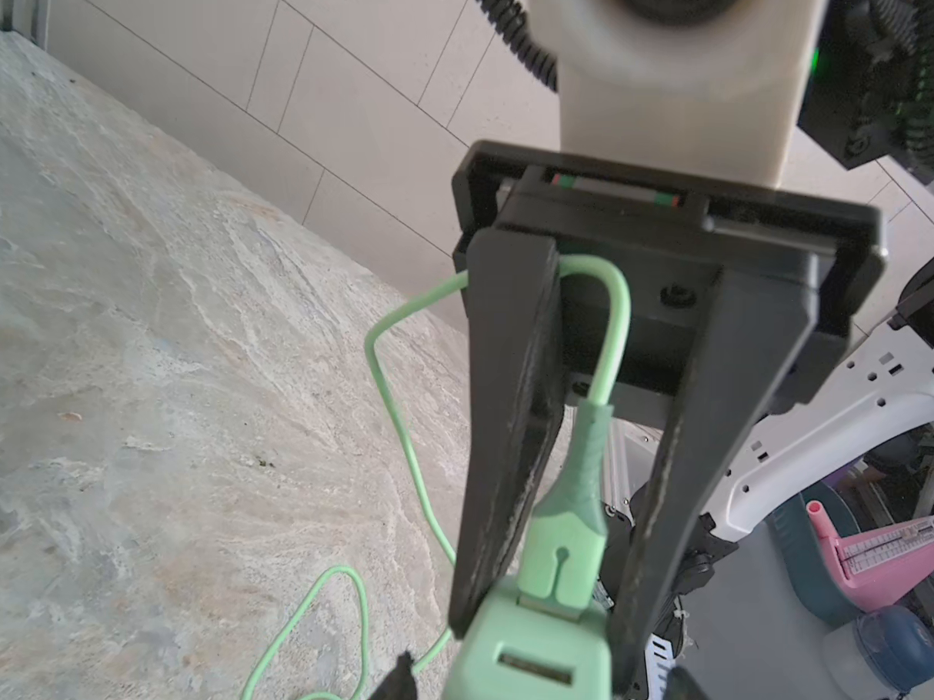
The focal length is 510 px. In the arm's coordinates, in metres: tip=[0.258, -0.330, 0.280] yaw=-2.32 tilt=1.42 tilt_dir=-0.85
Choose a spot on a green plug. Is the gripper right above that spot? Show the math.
Green plug: at (569, 528)
Spot straight below the gripper: (540, 681)
Offset right in the picture ≈ -0.006 m (as if seen from straight overhead; perspective puts the point's pixel right of the landing spot)
Offset up in the picture ≈ 0.017 m
Picture right, in the arm's axes = (cos(yaw), sin(yaw)) = (cos(-2.32), sin(-2.32)) = (-0.681, -0.732)
Picture up, in the arm's axes = (-sin(yaw), cos(yaw)) = (0.732, -0.681)
Move = offset right · picture right + offset up · picture up = -0.006 · (-0.681, -0.732) + 0.017 · (0.732, -0.681) = (0.017, -0.007) m
Goal = tip + move = (0.258, -0.330) + (0.017, -0.007) = (0.275, -0.337) m
Length of the move = √(0.017² + (-0.007)²) = 0.018 m
Lined up (within 0.02 m)? 0.018 < 0.02, so yes
